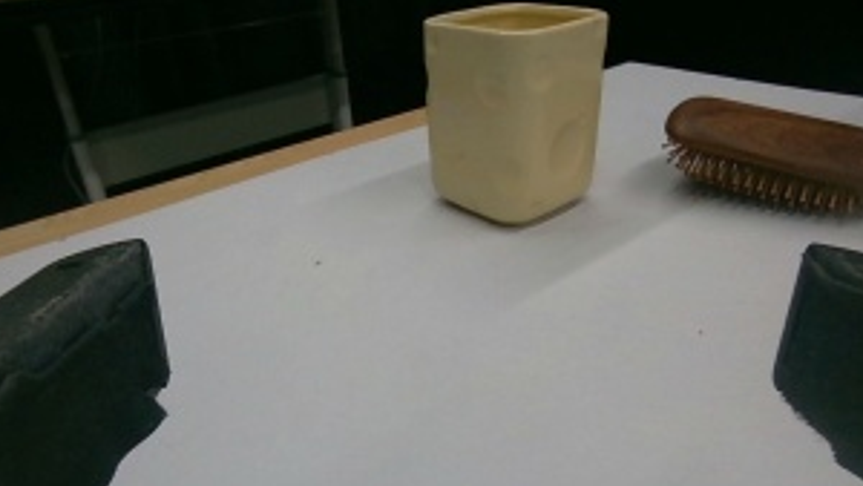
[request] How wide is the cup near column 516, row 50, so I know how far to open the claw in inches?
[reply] 3.9 in
